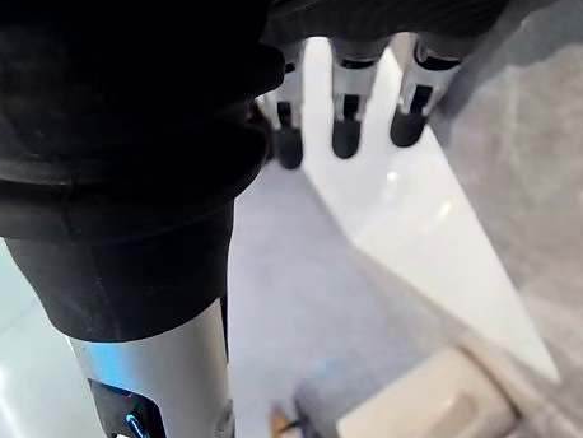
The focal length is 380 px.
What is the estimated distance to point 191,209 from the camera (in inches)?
2.33

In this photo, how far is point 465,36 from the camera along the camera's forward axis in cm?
9.2

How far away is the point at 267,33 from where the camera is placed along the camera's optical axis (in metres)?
0.10

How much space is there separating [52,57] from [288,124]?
0.14 m

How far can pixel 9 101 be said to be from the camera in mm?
44

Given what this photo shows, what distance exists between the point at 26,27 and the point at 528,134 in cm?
14.5

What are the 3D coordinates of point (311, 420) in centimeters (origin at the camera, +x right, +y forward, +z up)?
(3.5, 67.5, -35.0)

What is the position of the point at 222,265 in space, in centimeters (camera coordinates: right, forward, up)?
(-1.4, 7.8, -0.9)

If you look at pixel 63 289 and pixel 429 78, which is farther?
pixel 429 78

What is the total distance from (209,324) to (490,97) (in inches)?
4.99

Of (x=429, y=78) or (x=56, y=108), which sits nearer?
(x=56, y=108)

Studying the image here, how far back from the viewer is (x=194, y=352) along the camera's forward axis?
0.08 m

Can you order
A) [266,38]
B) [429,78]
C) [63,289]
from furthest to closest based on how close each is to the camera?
[429,78]
[266,38]
[63,289]

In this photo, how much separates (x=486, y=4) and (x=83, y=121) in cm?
8.4

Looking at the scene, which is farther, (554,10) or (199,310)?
(554,10)

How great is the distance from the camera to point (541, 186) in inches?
5.63

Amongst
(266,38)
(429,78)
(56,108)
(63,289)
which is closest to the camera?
(56,108)

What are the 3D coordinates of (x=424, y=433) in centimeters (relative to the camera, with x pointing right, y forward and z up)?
(10.7, 30.9, -17.3)

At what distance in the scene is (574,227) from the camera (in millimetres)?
139

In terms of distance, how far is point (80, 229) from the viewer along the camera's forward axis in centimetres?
5.5

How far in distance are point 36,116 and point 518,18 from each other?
12.3 cm

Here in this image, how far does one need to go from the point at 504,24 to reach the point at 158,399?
0.14 m

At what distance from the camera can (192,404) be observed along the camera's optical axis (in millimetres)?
85
